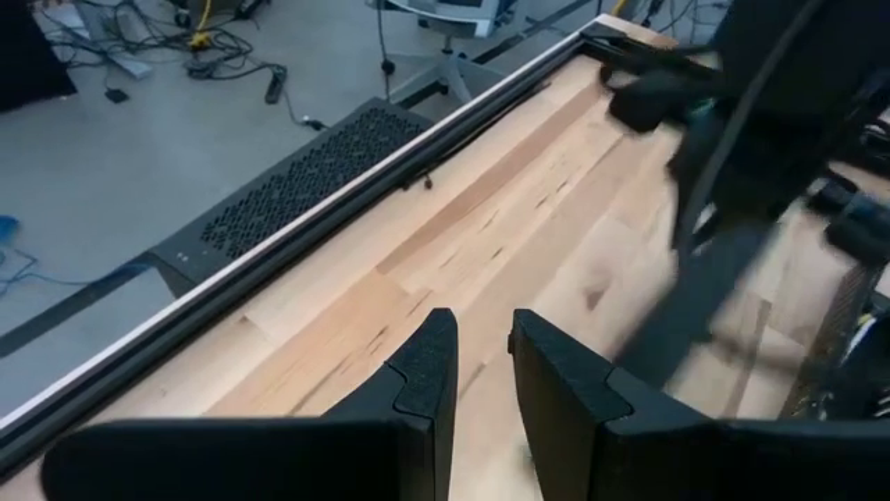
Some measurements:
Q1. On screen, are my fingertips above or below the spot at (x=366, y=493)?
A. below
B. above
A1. B. above

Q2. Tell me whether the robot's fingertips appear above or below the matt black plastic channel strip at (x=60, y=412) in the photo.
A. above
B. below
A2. A. above

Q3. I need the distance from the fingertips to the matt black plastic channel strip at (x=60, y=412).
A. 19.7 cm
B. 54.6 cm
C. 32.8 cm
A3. C. 32.8 cm

